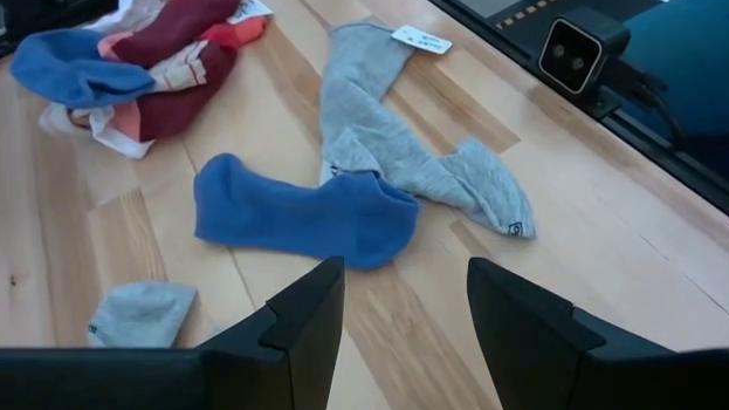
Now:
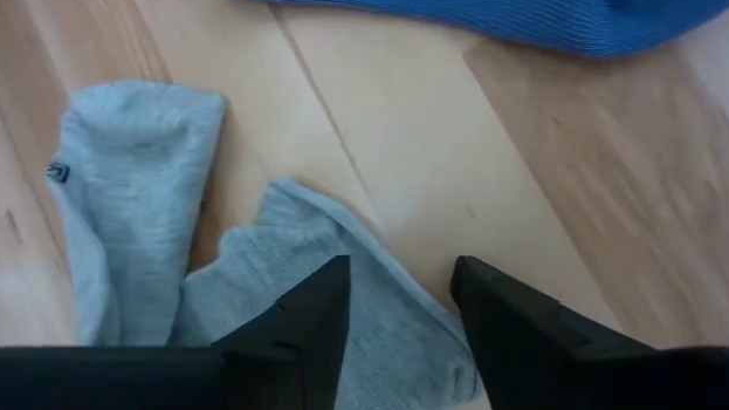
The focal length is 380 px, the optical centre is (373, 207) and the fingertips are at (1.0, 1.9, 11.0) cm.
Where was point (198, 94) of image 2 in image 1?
[182, 286]
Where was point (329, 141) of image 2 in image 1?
[248, 309]
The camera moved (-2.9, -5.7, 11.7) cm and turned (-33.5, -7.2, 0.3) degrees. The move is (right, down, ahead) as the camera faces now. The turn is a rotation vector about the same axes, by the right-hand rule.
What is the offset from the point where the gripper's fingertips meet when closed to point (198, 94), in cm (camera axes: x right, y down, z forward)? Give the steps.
Match in image 1: (182, 286)
Lens distortion: small
Corrected for the turn = (182, 286) rotated by (33.5, 7.2, -0.3) degrees = (231, 58)
Disparity in y = 58 - 94 = -36 px
Pixels from centre = 58 - 207 = -149 px
Depth = (focal length * move down - pixels from centre * move ahead) / disparity = (380 * (-5.7) - (-149) * 11.7) / (-36) = (-2166 - (-1743.3)) / (-36) = -422.7 / (-36) = 11.7 cm
Right of the camera = (x - centre x) * depth / focal length = (198 - 373) * 11.7 / 380 = -5.4 cm
Down from the camera = (y - centre y) * depth / focal length = (94 - 207) * 11.7 / 380 = -3.5 cm
Offset = (right, down, depth) - fingertips = (-5.4, -3.5, 11.7) - (1.0, 1.9, 11.0) = (-6.4, -5.4, 0.7) cm
Between the fingers? no
